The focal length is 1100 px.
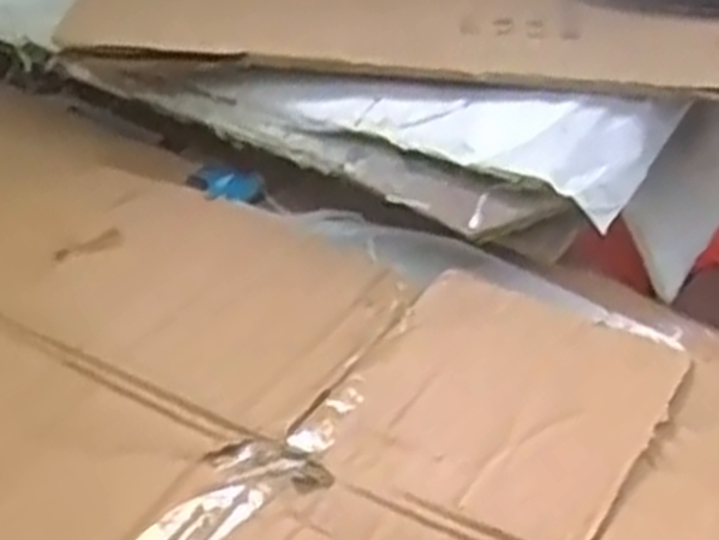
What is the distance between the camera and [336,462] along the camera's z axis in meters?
0.77

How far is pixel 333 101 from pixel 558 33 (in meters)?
0.26

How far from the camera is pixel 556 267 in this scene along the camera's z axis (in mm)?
953

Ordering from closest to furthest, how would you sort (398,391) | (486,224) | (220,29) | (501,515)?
(501,515), (398,391), (486,224), (220,29)

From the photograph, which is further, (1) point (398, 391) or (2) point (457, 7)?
(2) point (457, 7)

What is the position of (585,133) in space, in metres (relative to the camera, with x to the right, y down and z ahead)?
(0.202, -0.123, 0.975)

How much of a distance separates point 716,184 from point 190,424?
62.8 centimetres

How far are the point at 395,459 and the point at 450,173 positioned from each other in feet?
0.97

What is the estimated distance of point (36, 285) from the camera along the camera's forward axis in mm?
896

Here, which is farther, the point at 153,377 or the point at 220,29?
the point at 220,29

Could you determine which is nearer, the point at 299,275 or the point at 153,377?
the point at 153,377

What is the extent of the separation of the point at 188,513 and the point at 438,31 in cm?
56.4

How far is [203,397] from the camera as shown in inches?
32.19

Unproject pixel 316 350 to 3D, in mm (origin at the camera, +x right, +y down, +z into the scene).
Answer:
(-32, 63, 871)

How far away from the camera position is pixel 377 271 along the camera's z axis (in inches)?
37.39

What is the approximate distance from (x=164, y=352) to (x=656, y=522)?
37.8cm

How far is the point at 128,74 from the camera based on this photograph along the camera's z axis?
1.11 meters

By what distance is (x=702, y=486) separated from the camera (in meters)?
0.75

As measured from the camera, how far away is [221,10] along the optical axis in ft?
3.70

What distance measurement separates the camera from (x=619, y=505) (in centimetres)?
71.7

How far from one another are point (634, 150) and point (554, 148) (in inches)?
3.11

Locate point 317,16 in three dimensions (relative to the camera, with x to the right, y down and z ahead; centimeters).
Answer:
(-4.1, -25.8, 113.6)

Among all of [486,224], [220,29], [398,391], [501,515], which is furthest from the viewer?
[220,29]
